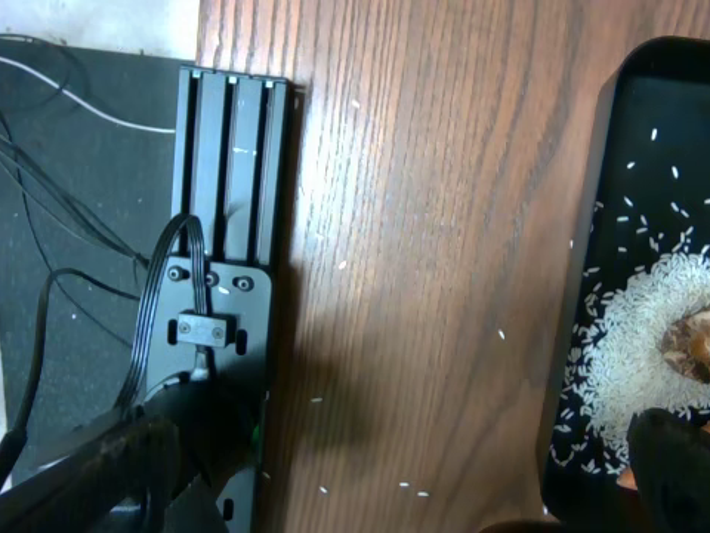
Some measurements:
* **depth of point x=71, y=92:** 295 mm
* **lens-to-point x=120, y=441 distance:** 80 mm
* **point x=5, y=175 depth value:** 310 mm
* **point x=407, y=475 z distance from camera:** 315 mm
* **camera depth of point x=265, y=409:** 297 mm
